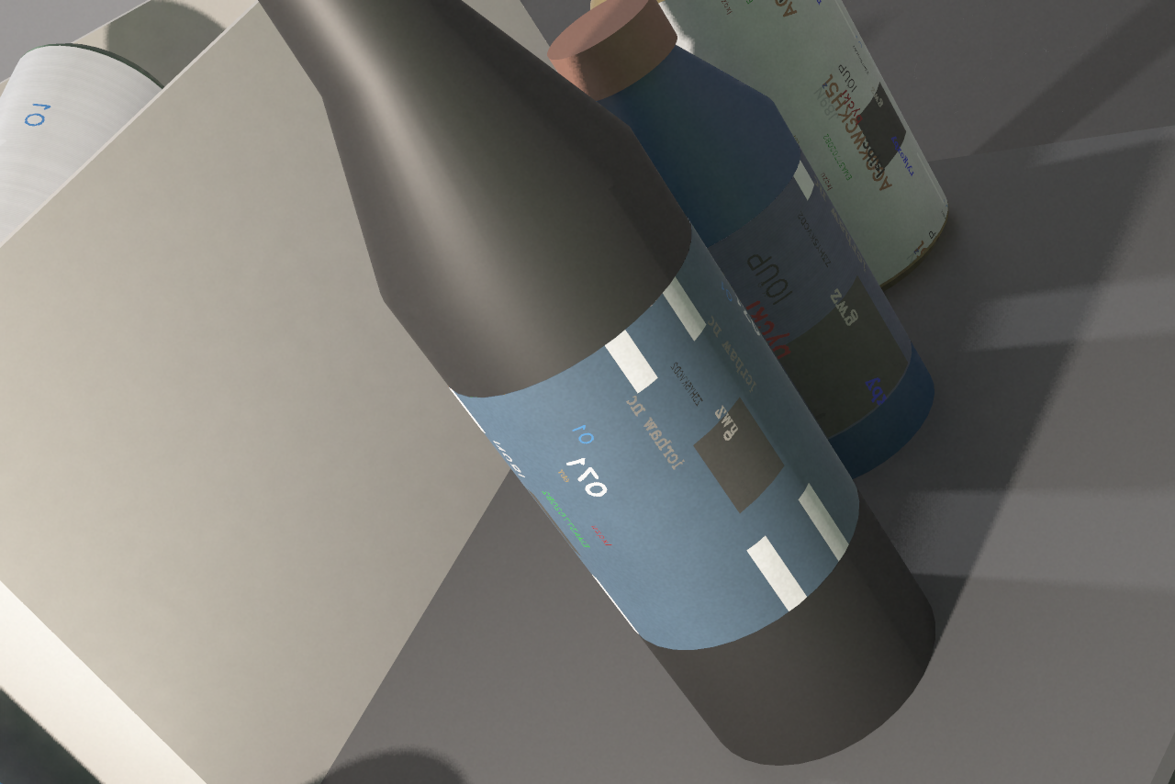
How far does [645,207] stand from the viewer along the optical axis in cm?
29.2

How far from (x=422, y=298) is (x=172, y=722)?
0.587 feet

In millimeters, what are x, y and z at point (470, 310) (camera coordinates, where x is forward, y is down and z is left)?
(286, -15, 22)

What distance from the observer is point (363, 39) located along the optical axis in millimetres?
272

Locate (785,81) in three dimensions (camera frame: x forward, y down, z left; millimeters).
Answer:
(444, -90, -57)

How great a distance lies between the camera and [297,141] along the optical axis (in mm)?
478

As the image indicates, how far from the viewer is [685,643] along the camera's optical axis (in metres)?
0.330

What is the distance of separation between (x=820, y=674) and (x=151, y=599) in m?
0.185

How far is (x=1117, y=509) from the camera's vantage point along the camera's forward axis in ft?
1.155

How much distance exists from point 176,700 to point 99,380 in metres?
0.088

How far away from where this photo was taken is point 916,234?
1.560ft

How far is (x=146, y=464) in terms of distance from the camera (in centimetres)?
41.7

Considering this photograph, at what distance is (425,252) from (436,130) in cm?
2.3

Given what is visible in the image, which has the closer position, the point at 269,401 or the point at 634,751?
the point at 634,751

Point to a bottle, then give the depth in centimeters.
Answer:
(759, 225), 38.0 centimeters

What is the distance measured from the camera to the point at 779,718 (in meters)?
0.337

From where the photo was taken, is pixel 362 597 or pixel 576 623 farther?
pixel 362 597

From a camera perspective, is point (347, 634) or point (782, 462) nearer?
point (782, 462)
